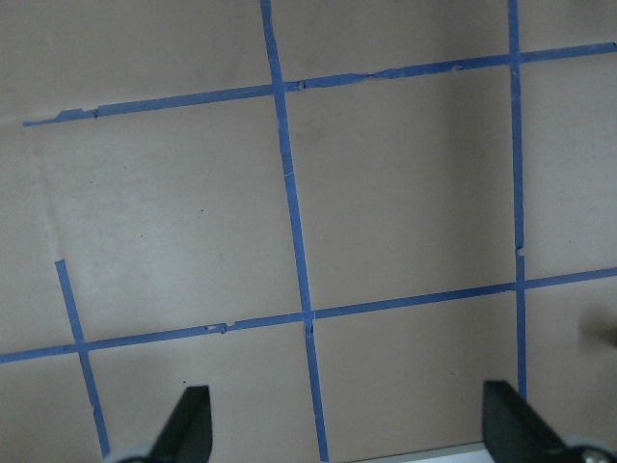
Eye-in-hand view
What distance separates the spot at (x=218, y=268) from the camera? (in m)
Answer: 0.475
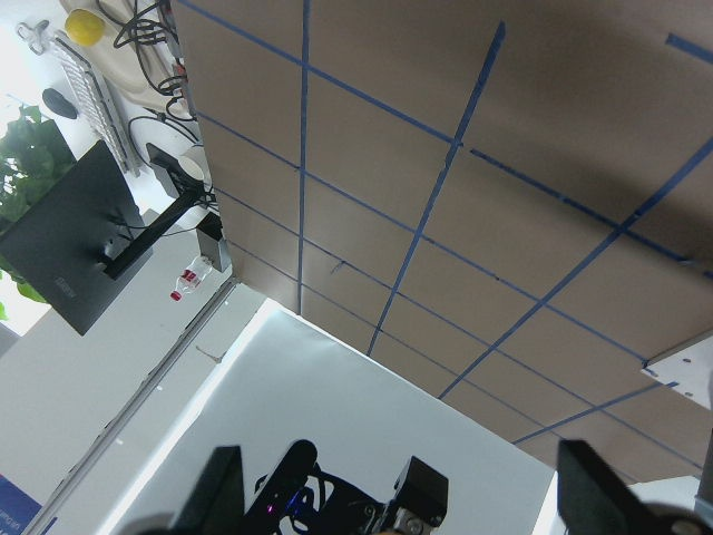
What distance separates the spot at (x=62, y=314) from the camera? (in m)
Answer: 1.257
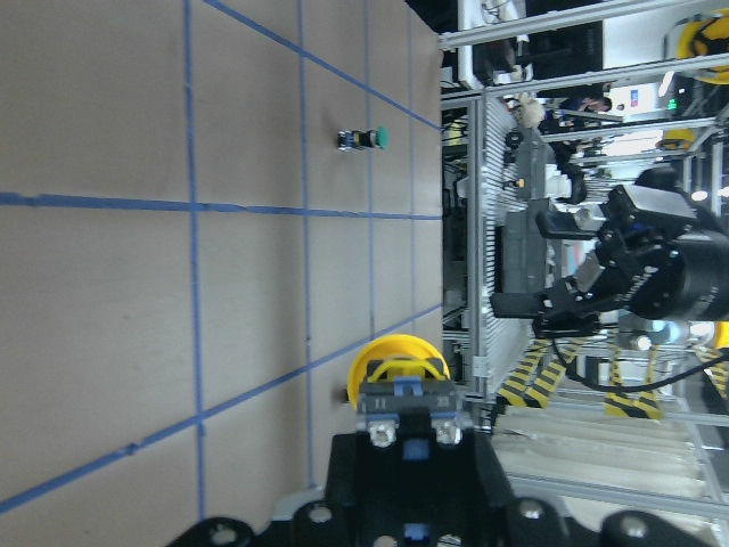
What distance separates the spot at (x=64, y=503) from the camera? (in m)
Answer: 0.439
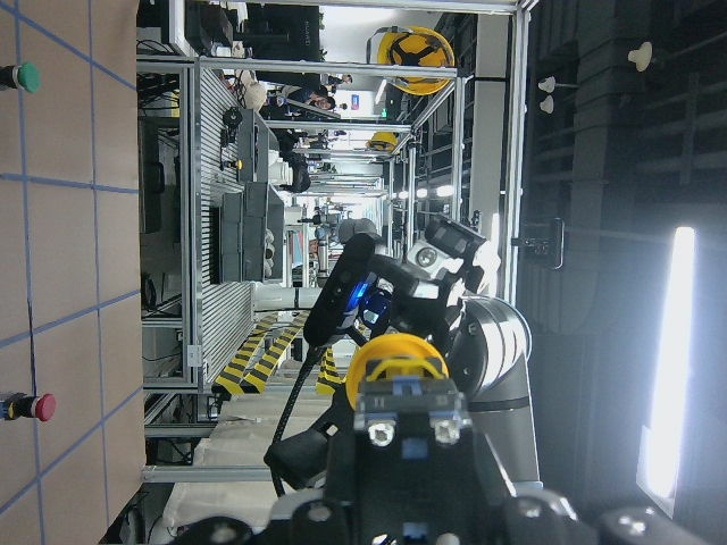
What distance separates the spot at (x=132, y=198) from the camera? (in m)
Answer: 1.193
